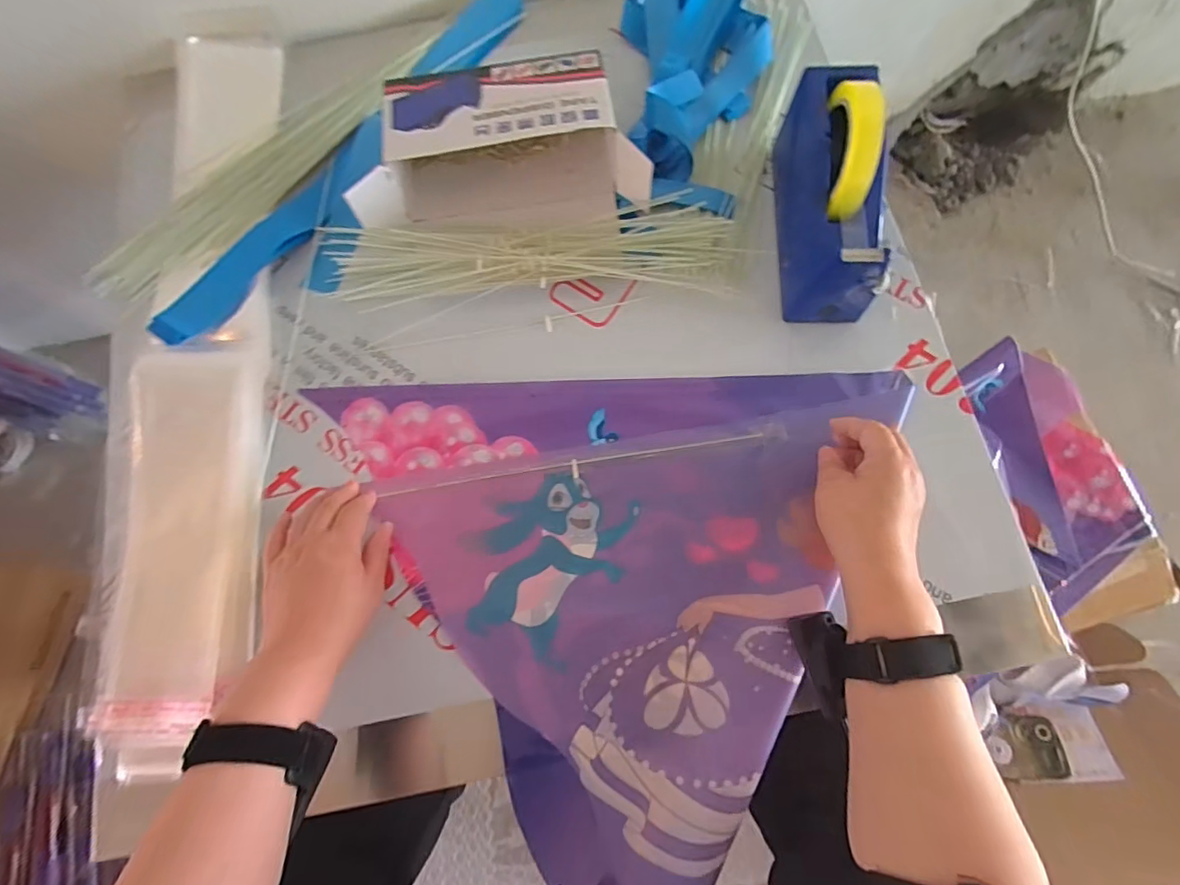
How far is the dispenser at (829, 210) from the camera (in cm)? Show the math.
Opposite edges: (827, 65), (833, 323)
Physical size ~ 22.6 cm
Apparent size = sqrt((833 - 827)**2 + (323 - 65)**2) = 258 px
Focal length ~ 530 px
Depth = focal length * physical size / apparent size = 530 * 22.6 / 258 = 46.4 cm
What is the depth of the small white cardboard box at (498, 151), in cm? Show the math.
Opposite edges: (348, 205), (650, 162)
Physical size ~ 29.7 cm
Apparent size = sqrt((650 - 348)**2 + (205 - 162)**2) = 305 px
Depth = focal length * physical size / apparent size = 530 * 29.7 / 305 = 51.6 cm
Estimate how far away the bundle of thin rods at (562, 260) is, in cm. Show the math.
Opposite edges: (343, 263), (735, 246)
Physical size ~ 38.5 cm
Apparent size = sqrt((735 - 343)**2 + (263 - 246)**2) = 392 px
Depth = focal length * physical size / apparent size = 530 * 38.5 / 392 = 52.1 cm
